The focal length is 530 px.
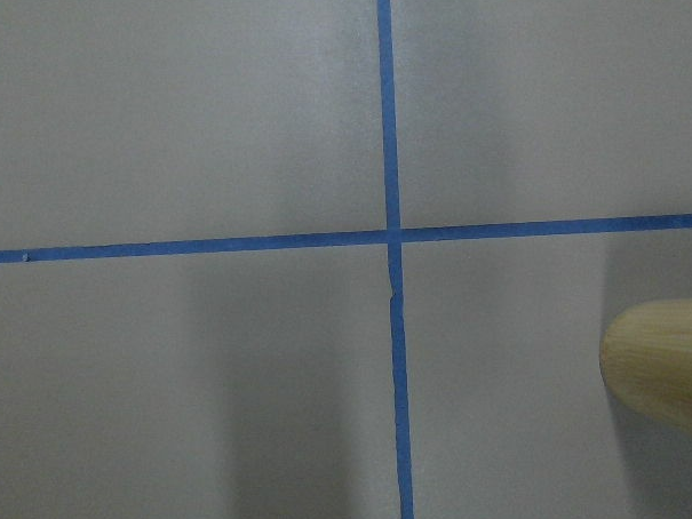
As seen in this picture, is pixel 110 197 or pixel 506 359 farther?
pixel 110 197

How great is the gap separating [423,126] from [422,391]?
19.6 cm

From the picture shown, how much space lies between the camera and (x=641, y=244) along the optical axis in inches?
14.78

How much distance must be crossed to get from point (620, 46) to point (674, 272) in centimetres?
17.0

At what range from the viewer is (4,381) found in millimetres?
412

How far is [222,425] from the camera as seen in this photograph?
39.4 centimetres

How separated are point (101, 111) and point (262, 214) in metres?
0.15

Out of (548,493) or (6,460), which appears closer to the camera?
(548,493)

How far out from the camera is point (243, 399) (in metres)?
0.39

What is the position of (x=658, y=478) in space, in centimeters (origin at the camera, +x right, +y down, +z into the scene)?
(21.7, 15.2, 36.4)

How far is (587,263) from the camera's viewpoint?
378mm

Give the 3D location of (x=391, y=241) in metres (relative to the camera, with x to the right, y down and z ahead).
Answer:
(0.034, -0.013, 0.392)

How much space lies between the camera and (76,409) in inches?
15.93

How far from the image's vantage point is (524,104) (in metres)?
0.39

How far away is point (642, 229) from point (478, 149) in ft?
0.42

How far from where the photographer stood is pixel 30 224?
41.8cm

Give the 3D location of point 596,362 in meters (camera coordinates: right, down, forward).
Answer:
(0.177, 0.073, 0.373)

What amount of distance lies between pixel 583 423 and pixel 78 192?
41.5cm

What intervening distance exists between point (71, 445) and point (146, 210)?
0.612 feet

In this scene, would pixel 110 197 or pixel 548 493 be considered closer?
pixel 548 493

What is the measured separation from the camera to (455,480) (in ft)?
1.23
